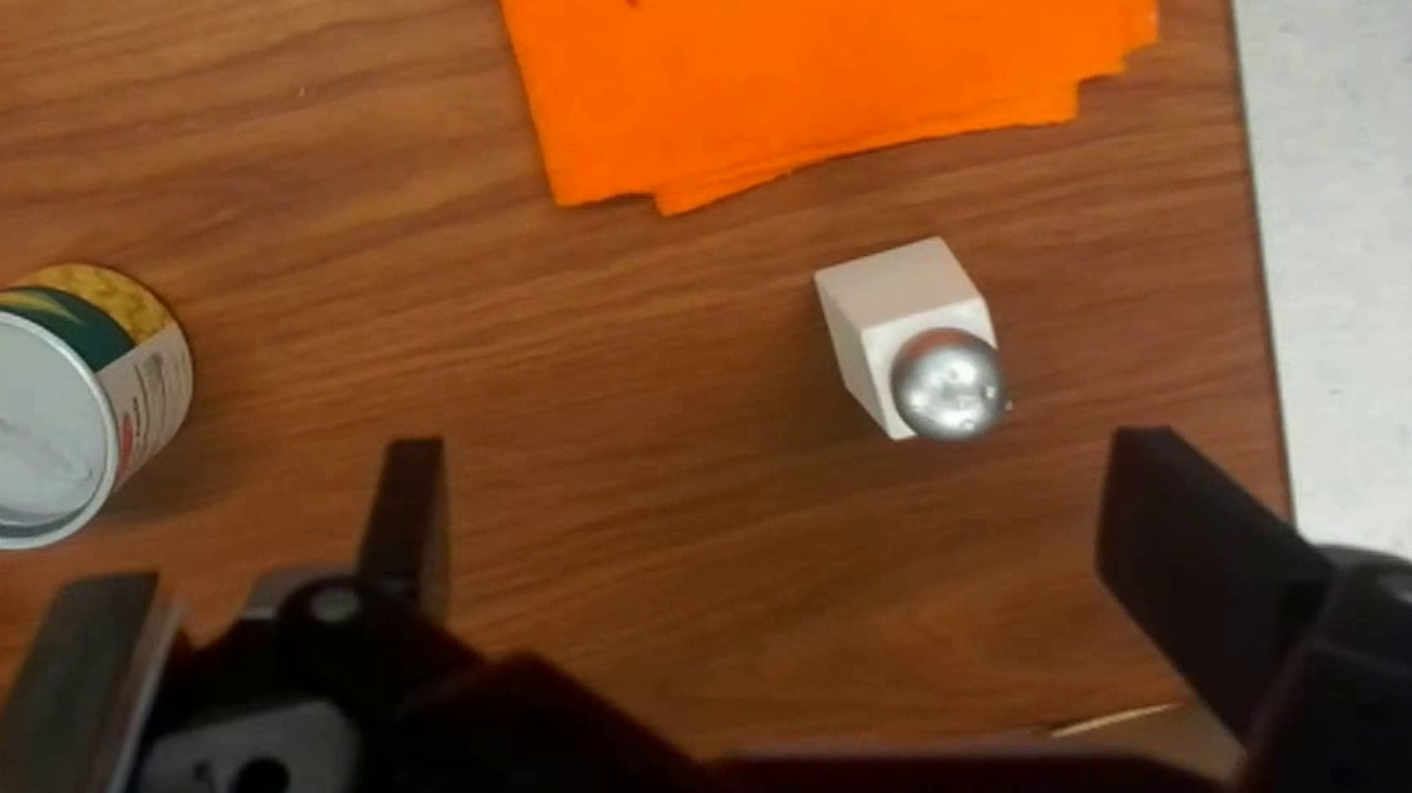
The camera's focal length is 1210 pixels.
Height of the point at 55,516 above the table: 5.1 cm
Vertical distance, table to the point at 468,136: 0.0 cm
